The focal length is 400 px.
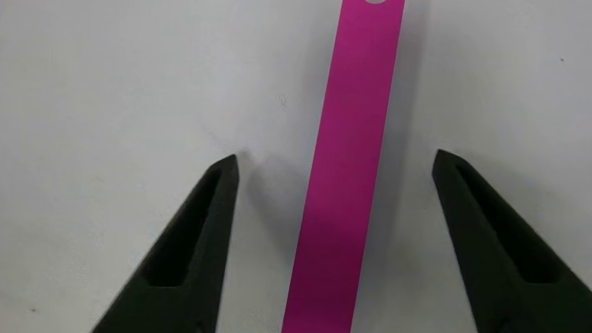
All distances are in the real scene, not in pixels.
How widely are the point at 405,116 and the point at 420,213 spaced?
0.034m

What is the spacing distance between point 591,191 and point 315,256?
0.093 metres

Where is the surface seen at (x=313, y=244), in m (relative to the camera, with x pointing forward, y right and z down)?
(0.117, 0.005, 0.023)

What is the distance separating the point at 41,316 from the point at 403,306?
0.400 feet

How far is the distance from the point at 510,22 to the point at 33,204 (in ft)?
0.592

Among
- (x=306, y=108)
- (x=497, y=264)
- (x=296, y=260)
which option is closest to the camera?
(x=497, y=264)

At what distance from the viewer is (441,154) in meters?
0.127

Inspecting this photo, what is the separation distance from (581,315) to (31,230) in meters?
0.163

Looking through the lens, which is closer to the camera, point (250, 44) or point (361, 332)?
point (361, 332)

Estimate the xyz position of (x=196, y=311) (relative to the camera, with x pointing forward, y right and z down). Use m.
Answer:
(0.084, -0.021, 0.031)

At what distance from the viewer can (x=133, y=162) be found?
0.141 m

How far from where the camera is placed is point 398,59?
13.9 centimetres

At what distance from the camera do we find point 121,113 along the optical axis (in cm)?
14.4

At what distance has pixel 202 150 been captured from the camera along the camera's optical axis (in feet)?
0.457

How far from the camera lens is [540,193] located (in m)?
0.127

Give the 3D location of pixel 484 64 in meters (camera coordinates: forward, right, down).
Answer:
(0.136, 0.065, -0.035)

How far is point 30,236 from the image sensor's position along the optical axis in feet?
0.457

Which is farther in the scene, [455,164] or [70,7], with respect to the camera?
[70,7]

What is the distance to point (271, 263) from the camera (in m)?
0.130

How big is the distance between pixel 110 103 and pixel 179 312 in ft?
0.314

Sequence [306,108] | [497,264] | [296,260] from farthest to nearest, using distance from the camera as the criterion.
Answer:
[306,108] → [296,260] → [497,264]

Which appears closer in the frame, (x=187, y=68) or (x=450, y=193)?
(x=450, y=193)

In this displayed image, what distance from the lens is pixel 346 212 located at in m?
0.118
